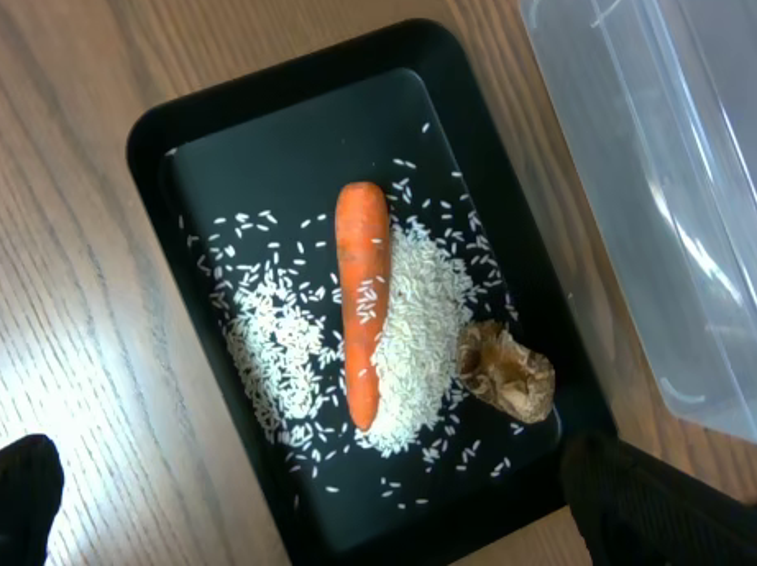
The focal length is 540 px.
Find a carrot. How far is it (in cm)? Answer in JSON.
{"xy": [358, 287], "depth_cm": 28.7}
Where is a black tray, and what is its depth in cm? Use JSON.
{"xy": [155, 148], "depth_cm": 28.9}
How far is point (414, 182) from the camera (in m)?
0.317
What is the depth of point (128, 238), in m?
0.297
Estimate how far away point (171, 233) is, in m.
0.294
